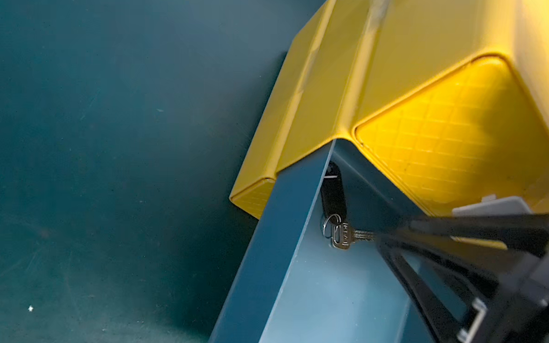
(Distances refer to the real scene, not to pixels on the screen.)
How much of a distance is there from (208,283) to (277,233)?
0.381 ft

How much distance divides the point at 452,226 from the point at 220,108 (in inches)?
8.59

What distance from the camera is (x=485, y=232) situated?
153 millimetres

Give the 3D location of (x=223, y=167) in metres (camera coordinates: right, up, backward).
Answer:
(-0.046, 0.001, -0.288)

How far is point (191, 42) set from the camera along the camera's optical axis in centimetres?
30.3

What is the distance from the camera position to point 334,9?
0.943 feet

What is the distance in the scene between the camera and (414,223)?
17.7 cm

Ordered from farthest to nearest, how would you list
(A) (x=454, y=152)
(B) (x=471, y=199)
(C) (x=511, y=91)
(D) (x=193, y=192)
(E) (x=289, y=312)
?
1. (D) (x=193, y=192)
2. (E) (x=289, y=312)
3. (B) (x=471, y=199)
4. (A) (x=454, y=152)
5. (C) (x=511, y=91)

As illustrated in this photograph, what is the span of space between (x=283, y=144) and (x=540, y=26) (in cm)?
14.5

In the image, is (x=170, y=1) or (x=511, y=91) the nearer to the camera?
(x=511, y=91)

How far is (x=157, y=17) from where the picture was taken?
291mm

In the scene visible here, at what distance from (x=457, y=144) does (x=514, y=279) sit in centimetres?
6.2

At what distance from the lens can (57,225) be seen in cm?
21.0

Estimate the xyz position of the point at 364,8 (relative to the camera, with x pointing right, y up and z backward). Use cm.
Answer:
(6.2, 10.2, -22.8)

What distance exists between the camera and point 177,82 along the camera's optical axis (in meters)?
0.285

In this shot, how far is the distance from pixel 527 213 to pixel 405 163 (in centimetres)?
6.5

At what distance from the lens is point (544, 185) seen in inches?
5.97

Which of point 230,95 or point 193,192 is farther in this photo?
point 230,95

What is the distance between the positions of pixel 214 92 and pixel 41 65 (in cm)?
12.6

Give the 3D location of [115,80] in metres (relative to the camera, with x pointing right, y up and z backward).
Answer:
(-0.122, 0.063, -0.258)

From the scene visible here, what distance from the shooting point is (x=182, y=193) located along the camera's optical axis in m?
0.262

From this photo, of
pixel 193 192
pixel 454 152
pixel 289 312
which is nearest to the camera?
pixel 454 152
